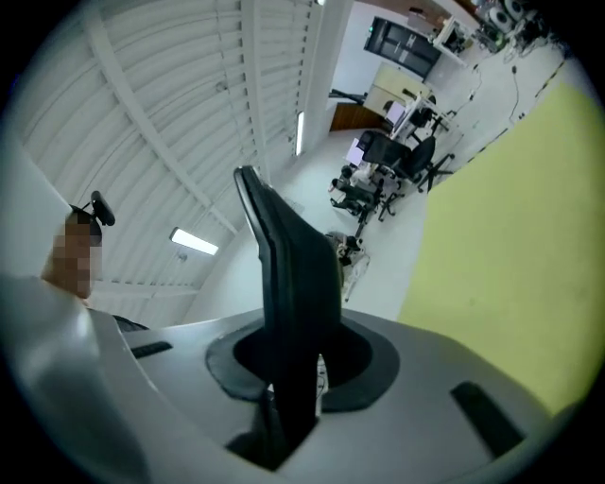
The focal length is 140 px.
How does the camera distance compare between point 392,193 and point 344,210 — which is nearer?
point 392,193

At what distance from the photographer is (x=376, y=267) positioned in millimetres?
1946

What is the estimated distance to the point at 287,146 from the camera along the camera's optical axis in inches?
142.87

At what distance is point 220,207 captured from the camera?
8.563 ft

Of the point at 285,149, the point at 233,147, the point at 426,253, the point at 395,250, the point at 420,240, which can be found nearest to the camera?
the point at 426,253

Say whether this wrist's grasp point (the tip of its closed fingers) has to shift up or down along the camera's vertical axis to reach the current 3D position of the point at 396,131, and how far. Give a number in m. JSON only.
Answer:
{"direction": "up", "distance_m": 1.525}

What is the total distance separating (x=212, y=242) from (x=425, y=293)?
346.5 centimetres

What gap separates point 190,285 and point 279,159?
3958 millimetres

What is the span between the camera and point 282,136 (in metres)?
3.06

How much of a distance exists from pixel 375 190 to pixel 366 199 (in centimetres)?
22.5

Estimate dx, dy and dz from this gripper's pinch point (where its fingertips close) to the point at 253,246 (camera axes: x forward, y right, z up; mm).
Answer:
(3259, -1212, -58)

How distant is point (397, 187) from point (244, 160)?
3.00 meters

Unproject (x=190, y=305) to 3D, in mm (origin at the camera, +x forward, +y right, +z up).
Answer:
(2927, -2908, -1645)

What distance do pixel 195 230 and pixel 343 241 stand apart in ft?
8.95

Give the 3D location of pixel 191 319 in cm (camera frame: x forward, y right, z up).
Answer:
(283.0, -286.5, -197.1)

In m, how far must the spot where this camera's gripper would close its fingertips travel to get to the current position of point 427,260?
0.41

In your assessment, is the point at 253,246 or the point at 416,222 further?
the point at 253,246

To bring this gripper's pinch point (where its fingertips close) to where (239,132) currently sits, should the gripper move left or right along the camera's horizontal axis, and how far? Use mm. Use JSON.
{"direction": "left", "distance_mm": 1053}

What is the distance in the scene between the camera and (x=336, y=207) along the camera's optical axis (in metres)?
3.70

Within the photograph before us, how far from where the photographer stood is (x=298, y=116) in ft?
7.82

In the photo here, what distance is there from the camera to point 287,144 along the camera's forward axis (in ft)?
11.54

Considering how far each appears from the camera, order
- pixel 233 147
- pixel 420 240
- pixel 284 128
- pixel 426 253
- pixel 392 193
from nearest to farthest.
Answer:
pixel 426 253 < pixel 420 240 < pixel 233 147 < pixel 392 193 < pixel 284 128

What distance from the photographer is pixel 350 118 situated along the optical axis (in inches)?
175.02

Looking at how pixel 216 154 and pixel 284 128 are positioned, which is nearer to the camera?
pixel 216 154

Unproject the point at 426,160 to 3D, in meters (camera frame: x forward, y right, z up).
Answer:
(1.033, 1.200, 0.798)

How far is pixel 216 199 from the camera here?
2223 mm

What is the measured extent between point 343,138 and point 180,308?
24.053 feet
